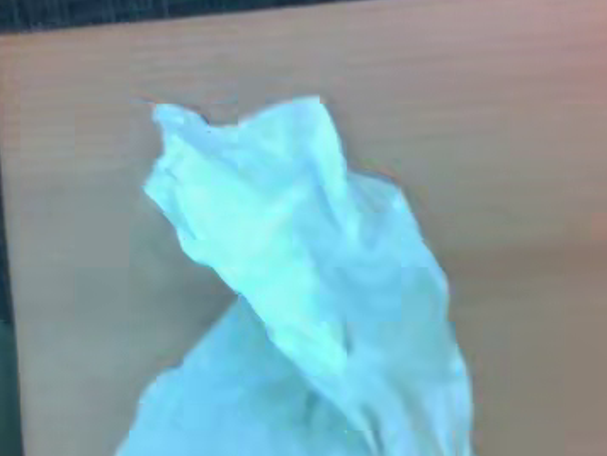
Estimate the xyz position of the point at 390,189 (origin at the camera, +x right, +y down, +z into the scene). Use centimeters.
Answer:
(2.2, -1.0, 26.7)

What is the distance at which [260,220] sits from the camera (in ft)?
0.830

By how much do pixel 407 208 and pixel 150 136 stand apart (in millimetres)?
70

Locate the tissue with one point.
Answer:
[306,431]

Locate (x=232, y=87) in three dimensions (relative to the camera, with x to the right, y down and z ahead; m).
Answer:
(-0.019, -0.037, 0.270)

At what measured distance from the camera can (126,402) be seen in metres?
0.264

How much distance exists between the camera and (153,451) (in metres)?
0.256

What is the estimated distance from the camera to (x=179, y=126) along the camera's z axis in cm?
26.4

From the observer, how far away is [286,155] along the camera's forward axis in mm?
262

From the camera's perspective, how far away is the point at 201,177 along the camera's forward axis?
25.4 centimetres

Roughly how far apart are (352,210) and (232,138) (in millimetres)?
36

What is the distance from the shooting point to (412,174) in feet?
0.882

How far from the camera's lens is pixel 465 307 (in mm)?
266
